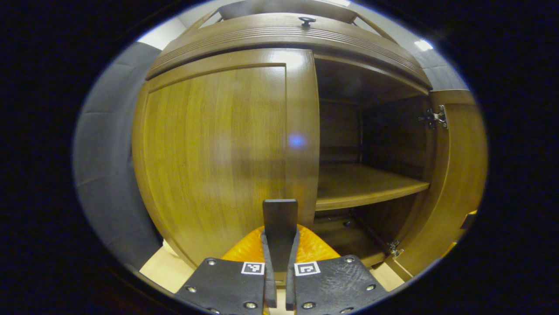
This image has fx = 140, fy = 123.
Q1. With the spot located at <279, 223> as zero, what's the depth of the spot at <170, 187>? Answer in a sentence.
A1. The spot at <170, 187> is 3.3 cm farther back.

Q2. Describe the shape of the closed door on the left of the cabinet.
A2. It is a rectangular panel, though the wide-angle lens makes its edges look curved.

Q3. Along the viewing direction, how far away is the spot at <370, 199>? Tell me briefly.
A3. Depth: 16.7 cm.

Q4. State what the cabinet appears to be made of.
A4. The cabinet appears to be made of brown wood or a wood-look material.

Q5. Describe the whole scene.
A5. A wide-angle, circular view shows a brown cabinet with a drawer on top, its left door closed and its right door swung open to reveal a shelf inside. Dark gripper parts with black-and-white markers and some orange material show at the bottom, and a dark grey surface is on the left.

